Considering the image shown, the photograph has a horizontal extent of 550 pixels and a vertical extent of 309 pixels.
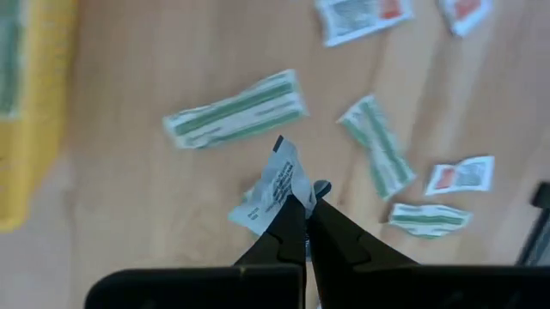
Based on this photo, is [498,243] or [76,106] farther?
[498,243]

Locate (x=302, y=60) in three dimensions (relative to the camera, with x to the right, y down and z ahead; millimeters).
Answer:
(16, -63, 181)

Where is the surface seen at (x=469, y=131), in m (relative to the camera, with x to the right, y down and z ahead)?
(0.160, -0.021, 0.230)

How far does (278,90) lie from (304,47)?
3.2 centimetres

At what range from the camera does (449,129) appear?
8.84 inches

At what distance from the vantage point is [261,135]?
0.624 feet

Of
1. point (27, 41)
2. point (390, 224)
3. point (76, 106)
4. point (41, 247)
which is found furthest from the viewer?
point (390, 224)

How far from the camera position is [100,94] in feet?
0.529

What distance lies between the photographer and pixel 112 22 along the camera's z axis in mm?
151

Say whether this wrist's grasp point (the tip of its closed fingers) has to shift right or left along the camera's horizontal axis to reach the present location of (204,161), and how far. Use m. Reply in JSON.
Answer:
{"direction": "left", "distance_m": 0.060}

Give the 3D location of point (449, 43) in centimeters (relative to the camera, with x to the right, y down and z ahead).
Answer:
(12.5, -8.3, 20.0)

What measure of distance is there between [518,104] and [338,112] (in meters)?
0.165

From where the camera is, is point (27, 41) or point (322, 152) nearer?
point (27, 41)

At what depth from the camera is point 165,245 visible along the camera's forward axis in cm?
20.1

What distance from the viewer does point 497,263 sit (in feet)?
0.965

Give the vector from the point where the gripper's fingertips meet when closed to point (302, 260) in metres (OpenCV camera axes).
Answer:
(-0.004, 0.004, -0.048)

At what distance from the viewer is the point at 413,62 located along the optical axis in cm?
19.9

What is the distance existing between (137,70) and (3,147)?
7.7 cm

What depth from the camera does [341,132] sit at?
203 millimetres

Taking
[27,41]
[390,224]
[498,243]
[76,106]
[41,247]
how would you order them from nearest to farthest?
[27,41]
[76,106]
[41,247]
[390,224]
[498,243]

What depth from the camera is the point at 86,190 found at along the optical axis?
17.7 centimetres

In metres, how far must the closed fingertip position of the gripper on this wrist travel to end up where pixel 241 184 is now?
0.096

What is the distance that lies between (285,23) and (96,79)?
116 mm

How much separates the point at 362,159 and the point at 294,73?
3.33 inches

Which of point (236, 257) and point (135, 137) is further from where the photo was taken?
point (236, 257)

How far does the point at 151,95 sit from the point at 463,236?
300 mm

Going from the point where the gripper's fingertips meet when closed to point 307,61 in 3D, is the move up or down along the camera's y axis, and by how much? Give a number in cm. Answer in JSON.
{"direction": "up", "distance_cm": 8.2}
